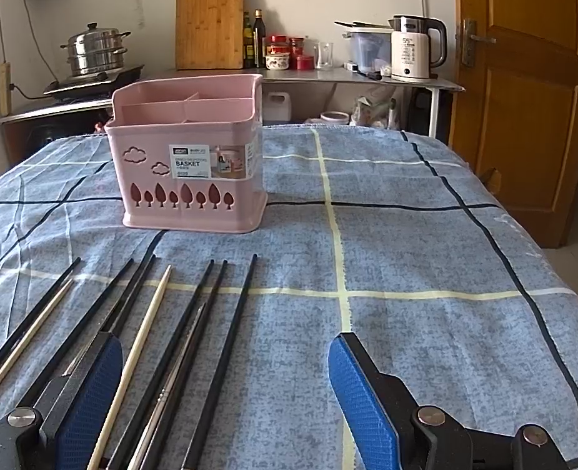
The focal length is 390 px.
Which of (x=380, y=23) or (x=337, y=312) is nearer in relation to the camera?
(x=337, y=312)

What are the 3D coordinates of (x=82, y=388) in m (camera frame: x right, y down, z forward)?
(-0.048, 0.037, 0.077)

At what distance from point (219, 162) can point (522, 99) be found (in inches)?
60.21

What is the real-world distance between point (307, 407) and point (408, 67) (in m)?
1.284

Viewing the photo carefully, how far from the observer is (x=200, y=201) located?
14.53 inches

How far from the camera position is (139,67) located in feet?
4.835

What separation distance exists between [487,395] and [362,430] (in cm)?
16.5

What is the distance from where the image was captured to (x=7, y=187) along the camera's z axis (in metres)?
0.477

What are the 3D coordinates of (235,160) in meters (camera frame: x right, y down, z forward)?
(-0.047, -0.067, 0.339)

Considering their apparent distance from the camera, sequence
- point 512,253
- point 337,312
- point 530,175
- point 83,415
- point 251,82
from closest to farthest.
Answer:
point 83,415, point 337,312, point 512,253, point 251,82, point 530,175

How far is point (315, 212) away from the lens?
407mm

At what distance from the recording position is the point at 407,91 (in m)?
1.615

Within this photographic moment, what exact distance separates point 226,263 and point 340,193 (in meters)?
0.182

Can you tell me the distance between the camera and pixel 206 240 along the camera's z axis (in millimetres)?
354

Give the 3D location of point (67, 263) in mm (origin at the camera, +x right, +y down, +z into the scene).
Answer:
(-206, 26, 317)

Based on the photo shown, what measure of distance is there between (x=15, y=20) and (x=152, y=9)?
646 mm

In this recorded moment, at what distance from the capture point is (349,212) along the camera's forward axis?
1.337ft

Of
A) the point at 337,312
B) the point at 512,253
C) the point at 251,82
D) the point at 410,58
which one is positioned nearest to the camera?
the point at 337,312

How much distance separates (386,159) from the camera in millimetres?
562

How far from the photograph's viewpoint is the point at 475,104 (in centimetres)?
135.2

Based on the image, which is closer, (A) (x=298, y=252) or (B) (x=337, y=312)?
(B) (x=337, y=312)

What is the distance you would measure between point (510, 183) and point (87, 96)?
181.3cm

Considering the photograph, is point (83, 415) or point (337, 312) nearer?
point (83, 415)
